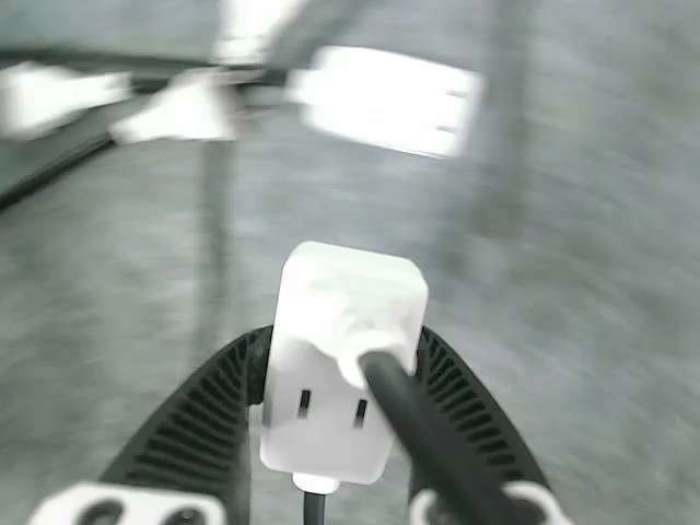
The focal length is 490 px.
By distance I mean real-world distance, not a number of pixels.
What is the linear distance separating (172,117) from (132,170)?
2.6 cm

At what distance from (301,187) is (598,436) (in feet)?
0.54

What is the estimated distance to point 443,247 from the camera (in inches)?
7.85

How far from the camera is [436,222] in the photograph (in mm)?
198

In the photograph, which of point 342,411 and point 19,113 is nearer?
point 342,411

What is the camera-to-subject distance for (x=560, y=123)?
19.3 centimetres

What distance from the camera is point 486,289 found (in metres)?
0.20

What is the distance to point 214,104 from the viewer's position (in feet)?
0.62

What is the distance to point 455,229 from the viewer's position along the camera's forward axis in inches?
7.80

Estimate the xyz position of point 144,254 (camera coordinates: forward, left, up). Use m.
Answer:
(0.198, 0.087, 0.003)

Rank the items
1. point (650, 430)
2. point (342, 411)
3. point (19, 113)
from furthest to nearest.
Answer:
1. point (650, 430)
2. point (19, 113)
3. point (342, 411)

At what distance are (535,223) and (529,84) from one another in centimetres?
5.4

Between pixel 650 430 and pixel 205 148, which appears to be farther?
pixel 650 430

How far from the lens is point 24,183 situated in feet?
0.63

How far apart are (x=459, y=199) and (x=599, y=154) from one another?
0.188 ft

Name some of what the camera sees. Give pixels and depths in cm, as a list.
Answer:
- socket (347,287): 10.3 cm

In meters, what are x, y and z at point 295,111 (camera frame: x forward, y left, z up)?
(0.190, 0.025, 0.059)

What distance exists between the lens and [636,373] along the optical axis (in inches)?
8.20
